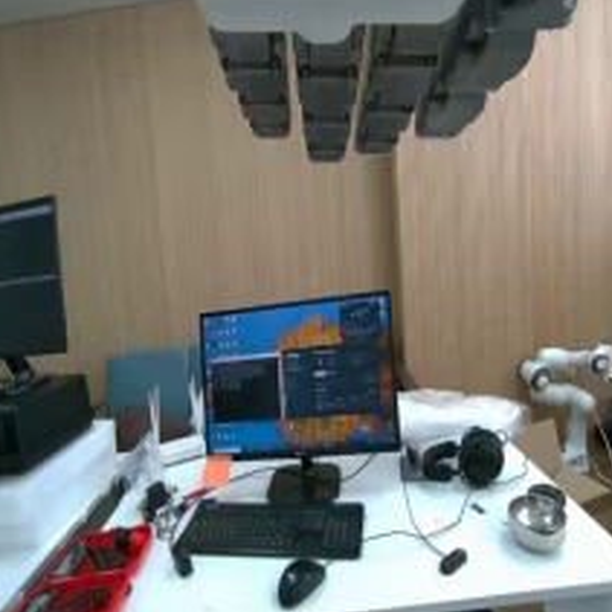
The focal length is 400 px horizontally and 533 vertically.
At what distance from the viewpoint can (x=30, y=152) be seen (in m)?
2.627

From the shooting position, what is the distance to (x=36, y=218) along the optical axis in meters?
1.080

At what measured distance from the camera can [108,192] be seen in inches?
104.55

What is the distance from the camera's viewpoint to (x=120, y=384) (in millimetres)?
2548

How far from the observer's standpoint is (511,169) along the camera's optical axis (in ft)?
8.218

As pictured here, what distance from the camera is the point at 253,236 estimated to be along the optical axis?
106.65 inches

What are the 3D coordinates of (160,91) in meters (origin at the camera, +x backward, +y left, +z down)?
(-2.613, 0.958, -1.068)

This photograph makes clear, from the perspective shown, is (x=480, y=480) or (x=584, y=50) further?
(x=584, y=50)

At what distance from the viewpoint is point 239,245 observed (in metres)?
2.710

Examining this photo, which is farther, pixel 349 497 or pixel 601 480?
pixel 601 480

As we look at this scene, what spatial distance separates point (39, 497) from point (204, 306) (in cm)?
176.2

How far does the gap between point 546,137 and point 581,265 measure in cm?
66.5

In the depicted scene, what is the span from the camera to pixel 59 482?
107.6 centimetres

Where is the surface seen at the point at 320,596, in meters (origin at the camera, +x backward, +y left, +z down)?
(-0.762, -0.028, 0.424)

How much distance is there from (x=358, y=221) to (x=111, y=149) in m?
1.692

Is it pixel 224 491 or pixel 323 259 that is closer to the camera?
pixel 224 491

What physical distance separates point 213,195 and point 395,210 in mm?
1214

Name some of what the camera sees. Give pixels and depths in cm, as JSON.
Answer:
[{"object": "monitor", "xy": [303, 372], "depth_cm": 108.6}]
